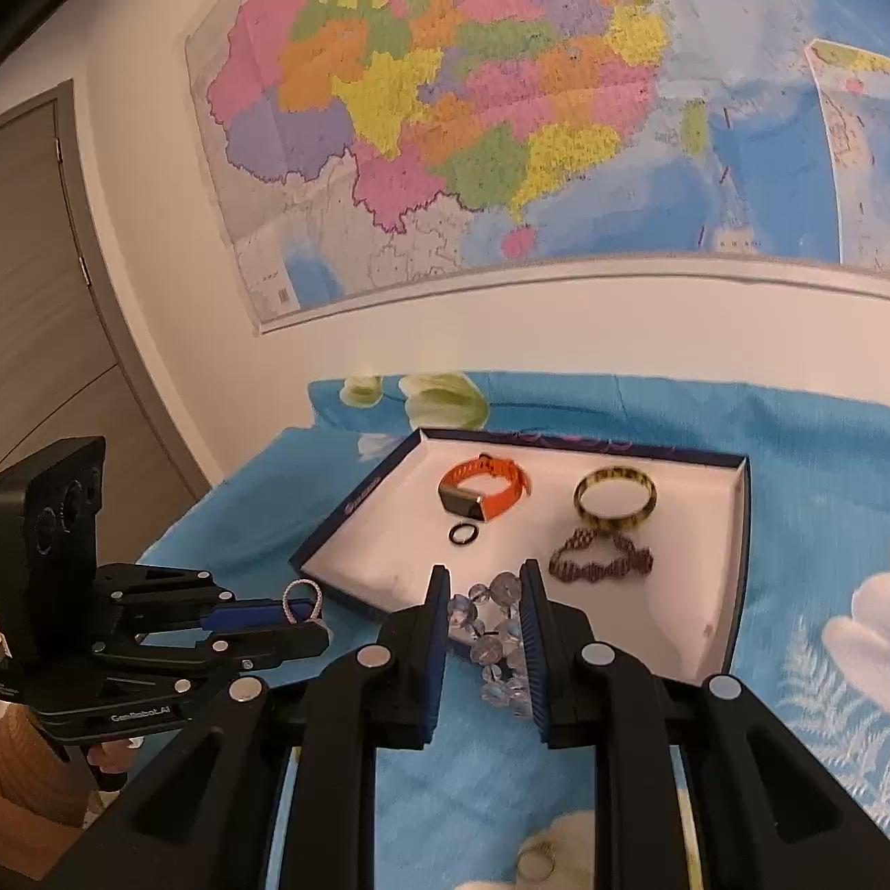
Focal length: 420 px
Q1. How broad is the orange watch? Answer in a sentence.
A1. The true width of the orange watch is 6.6 cm.

